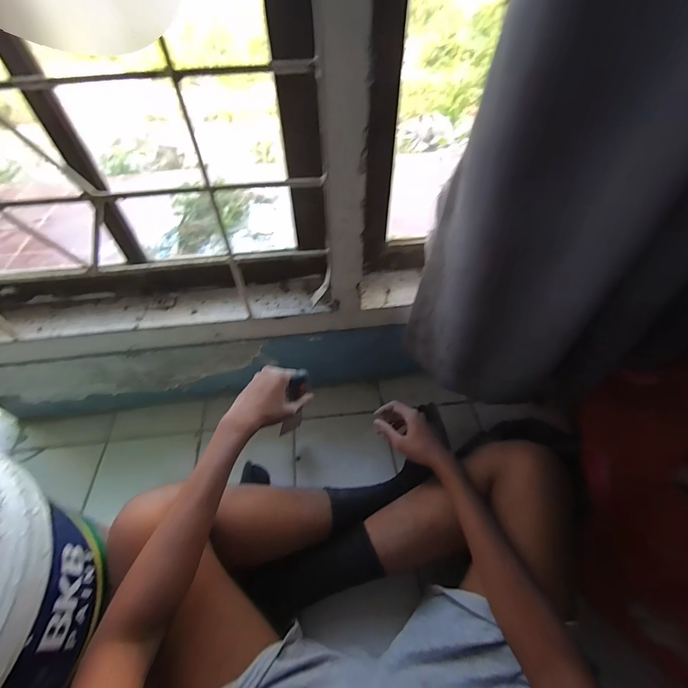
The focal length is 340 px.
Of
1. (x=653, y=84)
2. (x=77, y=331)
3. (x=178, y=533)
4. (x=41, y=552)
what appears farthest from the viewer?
(x=77, y=331)

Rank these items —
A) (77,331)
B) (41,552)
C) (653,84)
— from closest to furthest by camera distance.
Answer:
(653,84), (41,552), (77,331)

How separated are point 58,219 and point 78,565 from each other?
422 millimetres

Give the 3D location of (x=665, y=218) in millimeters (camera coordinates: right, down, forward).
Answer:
(309, -121, 323)

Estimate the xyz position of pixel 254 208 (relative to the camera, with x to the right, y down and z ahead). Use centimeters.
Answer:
(-33.4, -50.7, 125.3)

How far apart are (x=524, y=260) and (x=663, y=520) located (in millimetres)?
481

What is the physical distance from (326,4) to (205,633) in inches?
26.48

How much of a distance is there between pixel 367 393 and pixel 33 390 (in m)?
0.68

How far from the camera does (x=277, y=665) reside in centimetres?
39.6

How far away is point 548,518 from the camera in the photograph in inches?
17.82

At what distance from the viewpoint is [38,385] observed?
653 millimetres

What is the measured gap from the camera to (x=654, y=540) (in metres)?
0.52

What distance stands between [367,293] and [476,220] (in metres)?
0.28

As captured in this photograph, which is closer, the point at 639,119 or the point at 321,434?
the point at 639,119

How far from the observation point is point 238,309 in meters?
0.61

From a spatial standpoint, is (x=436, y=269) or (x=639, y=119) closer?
(x=639, y=119)

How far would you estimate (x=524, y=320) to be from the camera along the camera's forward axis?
0.44m

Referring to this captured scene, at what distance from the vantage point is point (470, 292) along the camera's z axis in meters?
0.44

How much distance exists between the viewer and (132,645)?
321 millimetres

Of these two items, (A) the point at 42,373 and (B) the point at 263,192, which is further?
(B) the point at 263,192

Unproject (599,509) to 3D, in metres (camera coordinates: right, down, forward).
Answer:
(0.415, 0.269, 0.545)

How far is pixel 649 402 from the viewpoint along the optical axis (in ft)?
1.77

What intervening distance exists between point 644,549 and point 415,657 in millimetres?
391
